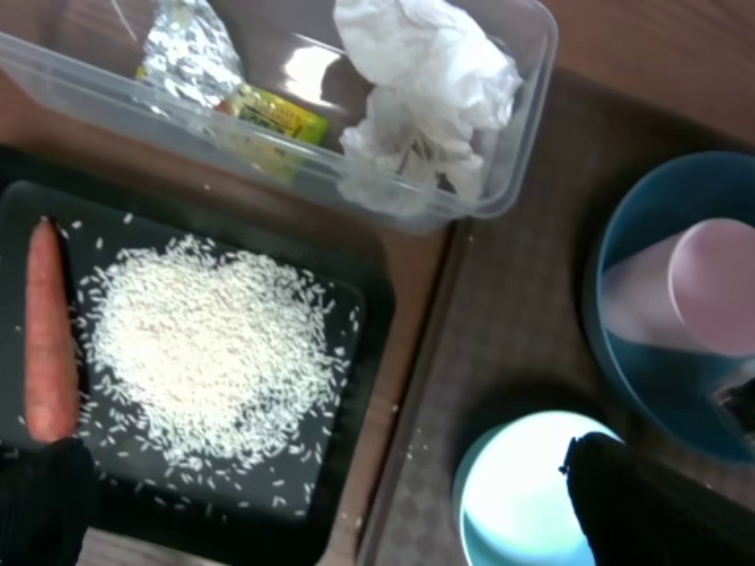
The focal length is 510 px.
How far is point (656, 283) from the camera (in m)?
0.287
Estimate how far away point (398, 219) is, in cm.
33.0
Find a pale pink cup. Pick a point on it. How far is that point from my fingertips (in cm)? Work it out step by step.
Where the fingertips would meet: at (322, 464), depth ≈ 9.5 cm
Pale pink cup: at (696, 296), depth ≈ 27.7 cm
Ahead = object depth − fingertip depth = 27.7 − 9.5 = 18.2 cm
Right of the fingertips ≈ 20.3 cm
Down from the fingertips ≈ -2.7 cm
Straight-line distance = √(ahead² + right² + down²) = √(18.2² + 20.3² + (-2.7)²) = 27.4 cm
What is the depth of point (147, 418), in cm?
31.6
